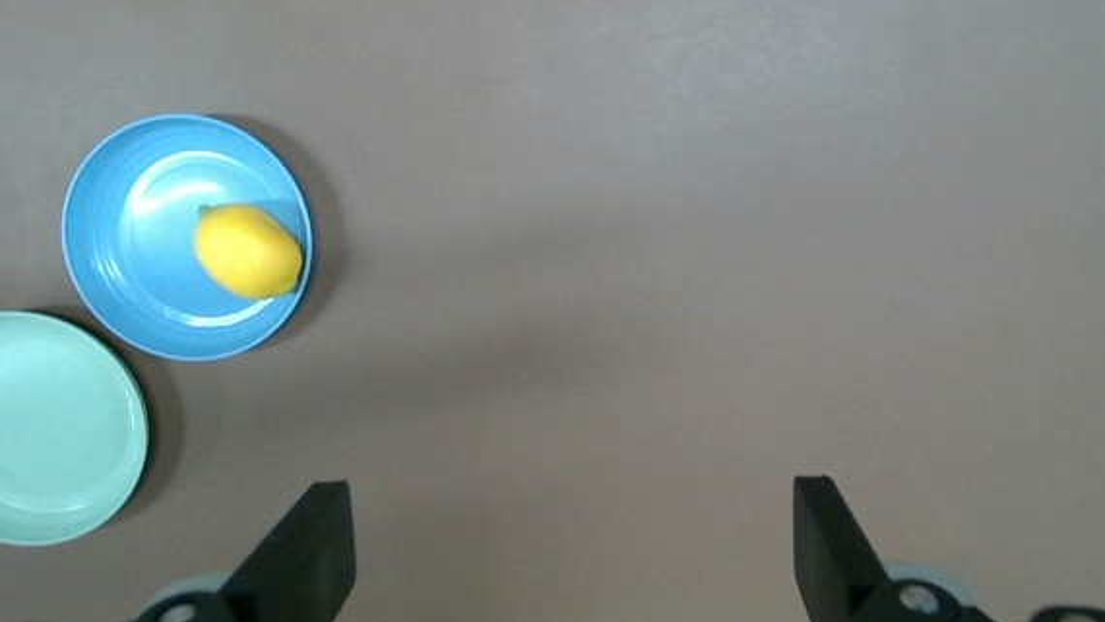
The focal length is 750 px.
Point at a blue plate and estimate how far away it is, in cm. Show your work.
Position in the image: (140, 188)
Opposite edges: (63, 237), (311, 237)
Apparent size = 311 − 63 = 248 px
Physical size ≈ 19.1 cm
Depth = focal length × physical size ÷ apparent size = 750 × 19.1 ÷ 248 = 57.8 cm
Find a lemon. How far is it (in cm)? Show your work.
Position in the image: (247, 252)
Opposite edges: (248, 206), (248, 297)
Apparent size = 297 − 206 = 91 px
Physical size ≈ 6.9 cm
Depth = focal length × physical size ÷ apparent size = 750 × 6.9 ÷ 91 = 56.9 cm
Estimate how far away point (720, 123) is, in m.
0.60
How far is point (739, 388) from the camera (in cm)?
62.7
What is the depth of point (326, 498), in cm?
13.8
